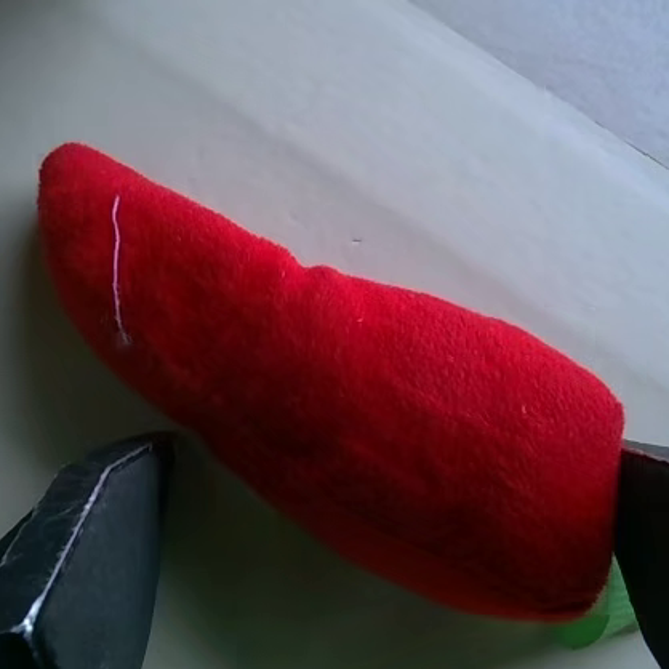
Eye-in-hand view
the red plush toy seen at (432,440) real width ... 0.034 m
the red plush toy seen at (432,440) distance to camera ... 0.080 m
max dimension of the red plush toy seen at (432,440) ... 0.083 m
